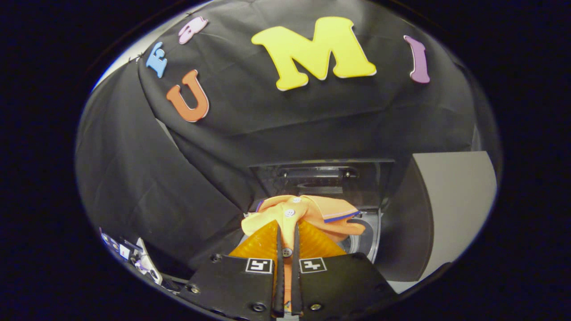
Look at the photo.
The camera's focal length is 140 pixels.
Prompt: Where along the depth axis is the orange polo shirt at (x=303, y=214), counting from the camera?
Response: 13.3 cm

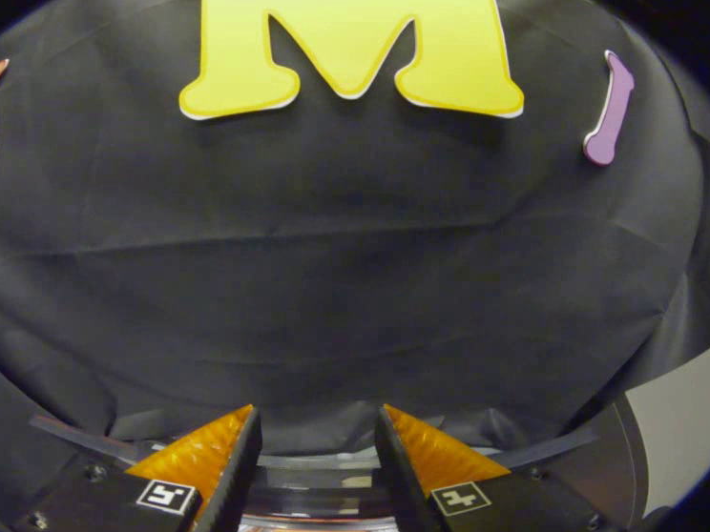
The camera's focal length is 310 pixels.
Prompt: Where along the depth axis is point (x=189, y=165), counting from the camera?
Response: 29.7 cm

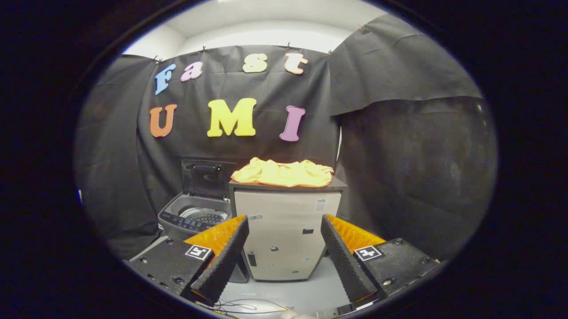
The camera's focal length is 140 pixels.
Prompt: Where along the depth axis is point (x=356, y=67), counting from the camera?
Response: 55.7 cm

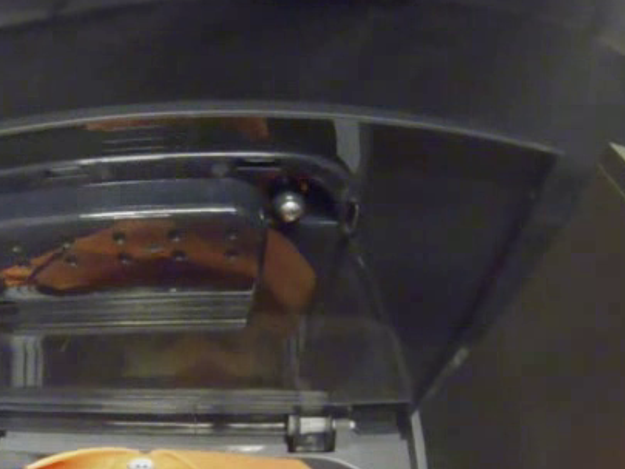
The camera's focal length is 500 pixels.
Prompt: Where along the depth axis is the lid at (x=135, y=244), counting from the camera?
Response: 16.2 cm

